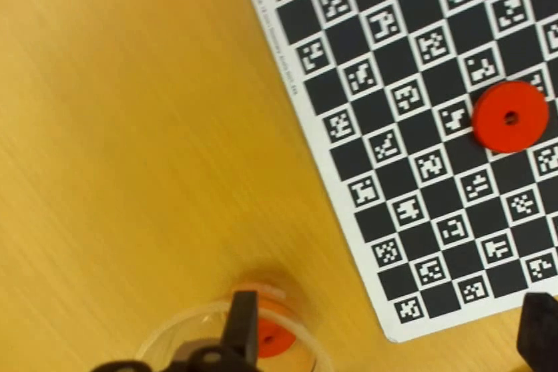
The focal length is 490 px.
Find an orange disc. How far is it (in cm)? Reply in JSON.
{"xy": [511, 109], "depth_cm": 25.2}
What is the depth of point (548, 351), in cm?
14.2
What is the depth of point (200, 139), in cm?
29.0
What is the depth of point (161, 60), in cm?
27.9
